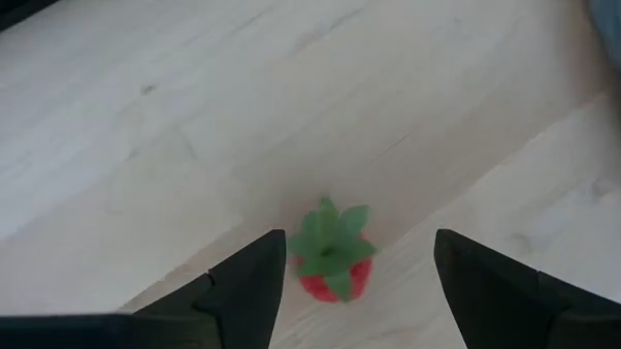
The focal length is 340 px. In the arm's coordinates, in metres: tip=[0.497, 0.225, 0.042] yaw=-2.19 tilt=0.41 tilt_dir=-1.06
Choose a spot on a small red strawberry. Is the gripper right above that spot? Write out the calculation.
Small red strawberry: pixel (332, 261)
Where the gripper would land: (344, 236)
Offset right in the picture ≈ -0.005 m
Offset up in the picture ≈ -0.010 m
Picture right, in the arm's axes = (cos(yaw), sin(yaw)) = (cos(-2.19), sin(-2.19)) = (-0.580, -0.814)
Picture up, in the arm's axes = (-sin(yaw), cos(yaw)) = (0.814, -0.580)
Move = offset right × picture right + offset up × picture up = -0.005 × (-0.580, -0.814) + (-0.010) × (0.814, -0.580) = (-0.005, 0.010) m
Goal = tip + move = (0.497, 0.225) + (-0.005, 0.010) = (0.492, 0.235) m
Length of the move = √((-0.005)² + 0.010²) = 0.011 m
Lined up (within 0.02 m)? 0.011 < 0.02, so yes
